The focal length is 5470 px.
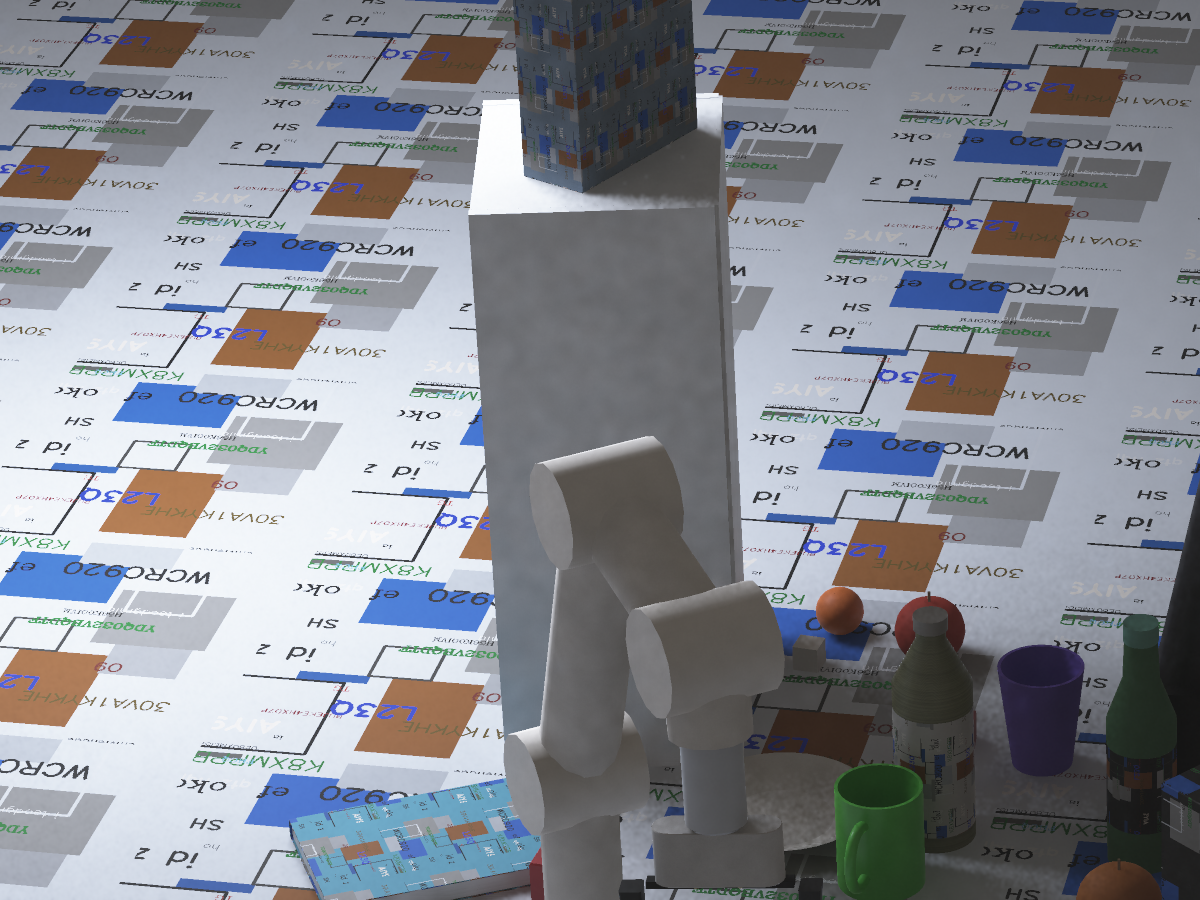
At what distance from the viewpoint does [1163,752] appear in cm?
463.4

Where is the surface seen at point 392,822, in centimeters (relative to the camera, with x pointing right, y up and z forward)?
(-18.2, -32.6, 478.9)

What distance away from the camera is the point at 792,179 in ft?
19.613

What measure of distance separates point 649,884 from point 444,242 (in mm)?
1718

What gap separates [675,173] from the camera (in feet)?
15.401

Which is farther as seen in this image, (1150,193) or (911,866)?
(1150,193)

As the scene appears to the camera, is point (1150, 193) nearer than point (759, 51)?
Yes

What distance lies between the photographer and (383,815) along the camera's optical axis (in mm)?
4800

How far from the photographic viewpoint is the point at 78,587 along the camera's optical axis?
5.237 metres

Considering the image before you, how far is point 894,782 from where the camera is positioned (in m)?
4.691

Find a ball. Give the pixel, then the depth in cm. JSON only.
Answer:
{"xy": [839, 610], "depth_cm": 505.2}

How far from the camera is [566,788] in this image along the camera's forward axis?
4475 mm

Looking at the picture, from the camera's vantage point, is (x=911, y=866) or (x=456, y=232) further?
(x=456, y=232)

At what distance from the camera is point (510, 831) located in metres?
4.765

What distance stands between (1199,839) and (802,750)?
1.893 feet

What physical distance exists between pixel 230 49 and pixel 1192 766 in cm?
205.9

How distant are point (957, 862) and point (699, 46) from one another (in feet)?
5.929

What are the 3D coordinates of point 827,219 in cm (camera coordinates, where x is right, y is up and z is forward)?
(24.5, 24.8, 588.3)

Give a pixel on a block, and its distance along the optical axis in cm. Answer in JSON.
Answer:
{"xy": [809, 653], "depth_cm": 501.3}
